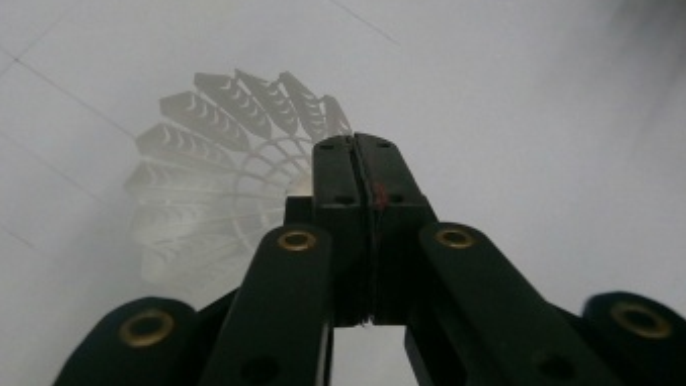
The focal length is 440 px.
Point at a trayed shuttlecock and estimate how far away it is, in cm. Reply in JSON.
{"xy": [209, 227], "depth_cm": 19.0}
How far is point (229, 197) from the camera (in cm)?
19.2
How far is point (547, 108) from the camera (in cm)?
23.8
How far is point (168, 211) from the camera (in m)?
0.190
